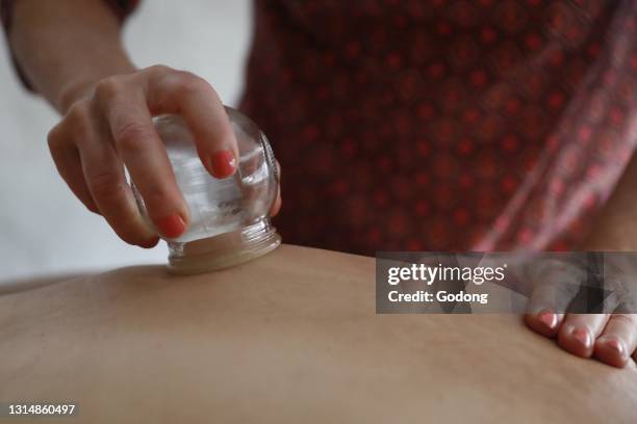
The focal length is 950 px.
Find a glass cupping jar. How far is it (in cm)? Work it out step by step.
Position in the image: (221, 199)
Endpoints: (223, 267), (227, 107)
Size in pixels = sqrt((227 - 223)^2 + (267 - 107)^2) = 160 px
Actual size ≈ 7.4 cm
Distance from the camera = focal length * actual size / size in pixels = 950 * 7.4 / 160 = 43.9 cm
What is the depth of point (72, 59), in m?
0.579
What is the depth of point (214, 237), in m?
0.436
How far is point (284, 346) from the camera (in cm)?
37.6
